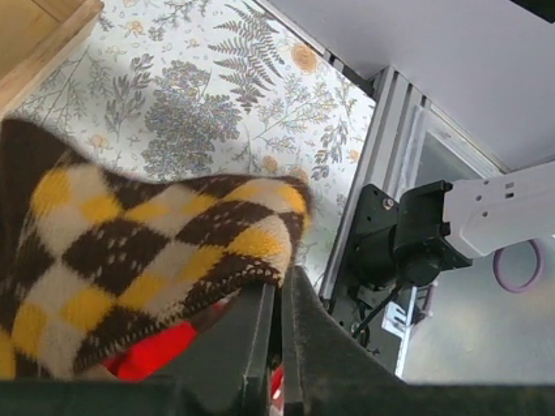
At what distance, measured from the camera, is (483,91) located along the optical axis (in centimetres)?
81.0

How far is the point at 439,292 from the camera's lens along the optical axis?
72.6 centimetres

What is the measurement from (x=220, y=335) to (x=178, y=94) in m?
0.531

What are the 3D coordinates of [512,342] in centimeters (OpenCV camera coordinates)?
(33.0, 18.8, 78.1)

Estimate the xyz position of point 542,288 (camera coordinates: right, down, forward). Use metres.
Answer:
(0.414, 0.126, 0.866)

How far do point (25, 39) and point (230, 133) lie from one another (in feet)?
0.721

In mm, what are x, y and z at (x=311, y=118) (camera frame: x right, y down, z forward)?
(43, -112, 697)

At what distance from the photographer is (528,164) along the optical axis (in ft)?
2.942

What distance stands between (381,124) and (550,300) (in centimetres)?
39.9

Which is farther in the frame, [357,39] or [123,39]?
[357,39]

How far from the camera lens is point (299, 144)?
0.671m

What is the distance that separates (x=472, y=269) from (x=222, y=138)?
16.05 inches

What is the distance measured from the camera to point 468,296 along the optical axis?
758 millimetres

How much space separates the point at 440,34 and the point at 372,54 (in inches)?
3.97

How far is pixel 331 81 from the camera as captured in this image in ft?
2.427

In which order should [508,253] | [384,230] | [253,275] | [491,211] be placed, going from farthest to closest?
[508,253] > [384,230] > [491,211] > [253,275]

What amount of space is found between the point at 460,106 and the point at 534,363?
39.0 cm

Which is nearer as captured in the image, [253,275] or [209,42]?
[253,275]

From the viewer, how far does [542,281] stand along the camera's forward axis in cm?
87.4

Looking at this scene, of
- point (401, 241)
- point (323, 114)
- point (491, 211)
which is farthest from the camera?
point (323, 114)

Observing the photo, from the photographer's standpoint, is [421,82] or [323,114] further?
[421,82]

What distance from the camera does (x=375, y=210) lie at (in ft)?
2.271

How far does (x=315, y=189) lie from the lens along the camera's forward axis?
66.2 centimetres
